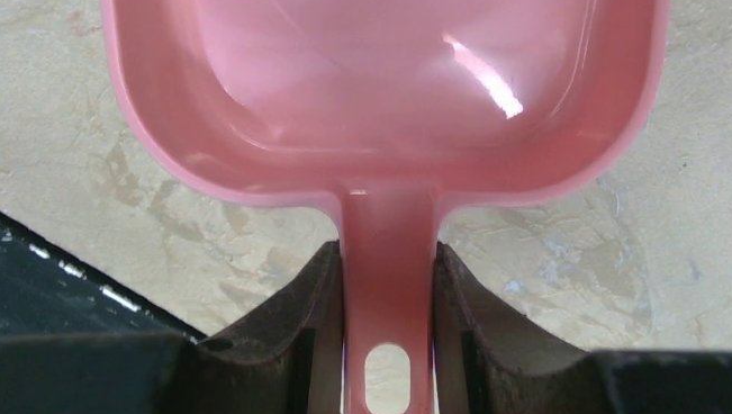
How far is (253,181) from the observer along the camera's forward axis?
133mm

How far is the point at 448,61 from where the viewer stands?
147mm

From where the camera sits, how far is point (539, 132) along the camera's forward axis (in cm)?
14.6

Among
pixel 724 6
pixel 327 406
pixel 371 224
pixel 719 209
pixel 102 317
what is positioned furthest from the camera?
pixel 102 317

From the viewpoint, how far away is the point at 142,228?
20.4 cm

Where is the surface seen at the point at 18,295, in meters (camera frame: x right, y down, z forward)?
(-0.149, 0.038, 0.218)

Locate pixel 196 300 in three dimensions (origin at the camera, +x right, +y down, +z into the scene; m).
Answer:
(-0.076, 0.042, 0.226)

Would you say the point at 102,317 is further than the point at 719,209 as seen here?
Yes

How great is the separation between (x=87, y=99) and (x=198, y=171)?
0.245 feet

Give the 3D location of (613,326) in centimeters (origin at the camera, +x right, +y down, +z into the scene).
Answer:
(12.4, 6.0, 23.8)

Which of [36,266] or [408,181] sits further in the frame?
[36,266]

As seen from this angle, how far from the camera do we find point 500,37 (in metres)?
0.14

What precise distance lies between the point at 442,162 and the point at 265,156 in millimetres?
53

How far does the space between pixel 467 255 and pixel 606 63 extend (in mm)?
103

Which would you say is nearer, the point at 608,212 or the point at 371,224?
the point at 371,224

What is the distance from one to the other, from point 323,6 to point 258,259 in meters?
0.11

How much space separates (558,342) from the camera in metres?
0.07

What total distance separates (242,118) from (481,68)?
0.245 ft

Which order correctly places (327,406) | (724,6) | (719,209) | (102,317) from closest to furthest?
(327,406) → (724,6) → (719,209) → (102,317)

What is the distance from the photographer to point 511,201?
12.6 cm

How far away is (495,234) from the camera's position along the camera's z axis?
20.6 cm

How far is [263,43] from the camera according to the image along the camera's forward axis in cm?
14.7

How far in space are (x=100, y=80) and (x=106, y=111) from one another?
0.038 feet
